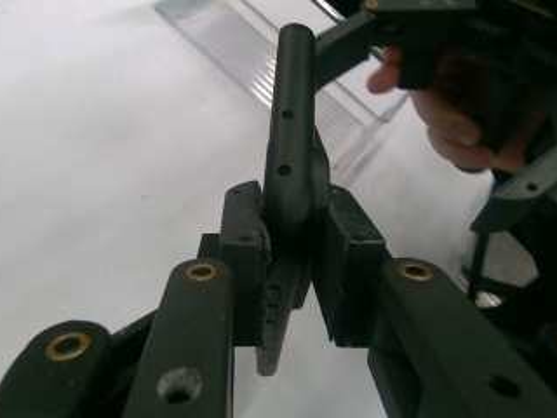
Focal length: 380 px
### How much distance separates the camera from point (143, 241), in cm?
Close to 25.4 cm.

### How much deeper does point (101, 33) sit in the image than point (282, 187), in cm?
Roughly 23.8 cm farther from the camera.

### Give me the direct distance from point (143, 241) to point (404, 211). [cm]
The distance is about 26.5 cm.

